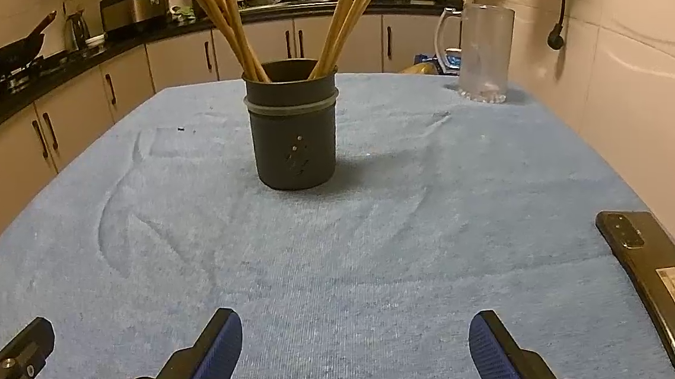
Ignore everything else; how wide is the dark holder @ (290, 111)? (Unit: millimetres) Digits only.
72
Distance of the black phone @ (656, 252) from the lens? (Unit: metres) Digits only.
0.22
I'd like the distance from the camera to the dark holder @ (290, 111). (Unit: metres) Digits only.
0.27
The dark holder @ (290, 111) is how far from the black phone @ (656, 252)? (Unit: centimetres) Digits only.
32
